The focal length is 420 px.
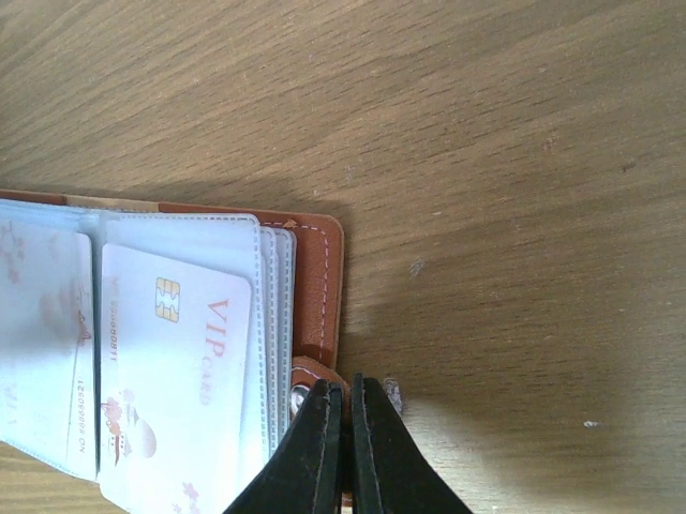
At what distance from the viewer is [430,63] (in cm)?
9.1

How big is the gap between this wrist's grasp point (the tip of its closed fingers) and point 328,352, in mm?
13

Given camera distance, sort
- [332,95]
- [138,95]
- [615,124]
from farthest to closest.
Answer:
[138,95] > [332,95] > [615,124]

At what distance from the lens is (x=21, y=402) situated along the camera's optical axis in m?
0.152

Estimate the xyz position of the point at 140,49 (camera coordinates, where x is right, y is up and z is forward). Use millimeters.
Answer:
(-61, 63, 124)

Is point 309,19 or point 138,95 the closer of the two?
point 309,19

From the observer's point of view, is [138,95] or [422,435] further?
[138,95]

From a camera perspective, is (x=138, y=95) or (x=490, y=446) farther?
(x=138, y=95)

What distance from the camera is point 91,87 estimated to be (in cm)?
13.4

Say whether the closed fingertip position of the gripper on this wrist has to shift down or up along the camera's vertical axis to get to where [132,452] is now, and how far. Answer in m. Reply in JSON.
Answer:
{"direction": "down", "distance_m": 0.027}

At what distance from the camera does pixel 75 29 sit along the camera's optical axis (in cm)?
13.5

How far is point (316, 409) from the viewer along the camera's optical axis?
3.00 inches

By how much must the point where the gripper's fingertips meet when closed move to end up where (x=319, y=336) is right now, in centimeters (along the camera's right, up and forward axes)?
(-0.7, 1.4, 0.8)

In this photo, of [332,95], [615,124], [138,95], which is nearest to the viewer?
[615,124]

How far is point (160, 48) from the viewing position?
0.398 ft

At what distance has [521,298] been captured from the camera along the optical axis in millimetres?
89

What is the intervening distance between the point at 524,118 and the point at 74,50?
5.54 inches

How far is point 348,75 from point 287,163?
0.026 m

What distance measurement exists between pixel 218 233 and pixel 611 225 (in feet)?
0.283

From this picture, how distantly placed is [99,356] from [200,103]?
0.086 m

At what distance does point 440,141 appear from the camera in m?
0.093

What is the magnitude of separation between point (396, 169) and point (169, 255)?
2.49 inches

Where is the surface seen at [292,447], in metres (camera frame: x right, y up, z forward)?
(-0.008, -0.029, 0.063)

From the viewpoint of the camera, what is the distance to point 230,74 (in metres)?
0.113

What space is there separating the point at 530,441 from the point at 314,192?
7.6cm

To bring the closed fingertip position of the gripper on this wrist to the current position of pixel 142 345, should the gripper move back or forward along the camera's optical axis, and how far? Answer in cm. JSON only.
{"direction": "forward", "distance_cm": 2.5}

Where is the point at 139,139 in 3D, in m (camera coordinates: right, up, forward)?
(-0.063, 0.037, 0.128)
